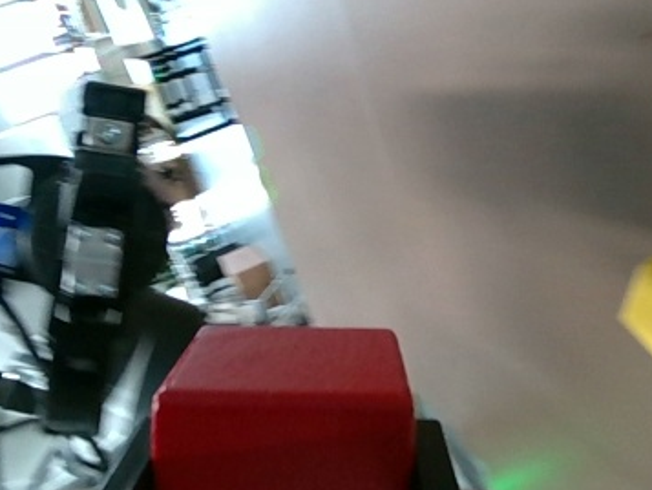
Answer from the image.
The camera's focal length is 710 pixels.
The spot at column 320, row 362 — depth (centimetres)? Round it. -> approximately 16 centimetres
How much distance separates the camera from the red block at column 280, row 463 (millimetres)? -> approximately 139 millimetres
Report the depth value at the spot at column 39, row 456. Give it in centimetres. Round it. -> approximately 54 centimetres
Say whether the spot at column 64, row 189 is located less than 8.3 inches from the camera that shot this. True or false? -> false
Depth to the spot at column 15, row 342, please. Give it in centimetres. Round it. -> approximately 32 centimetres
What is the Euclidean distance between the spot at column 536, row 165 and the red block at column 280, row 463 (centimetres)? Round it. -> approximately 37 centimetres
